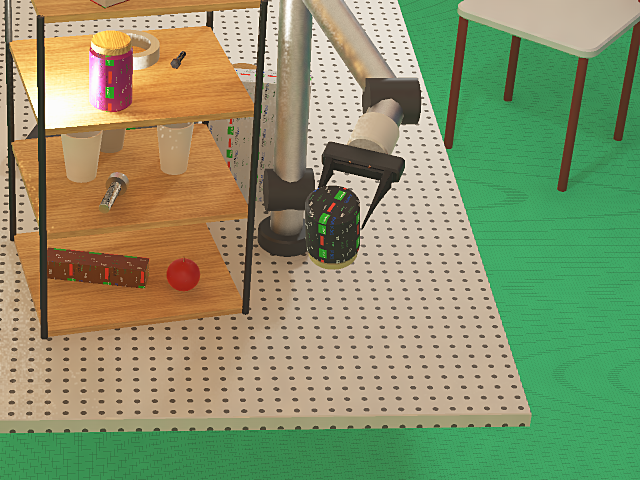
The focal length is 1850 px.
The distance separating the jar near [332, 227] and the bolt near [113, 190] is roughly 1.6 ft.
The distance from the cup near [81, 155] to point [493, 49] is 10.1 ft.
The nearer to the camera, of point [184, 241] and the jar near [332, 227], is the jar near [332, 227].
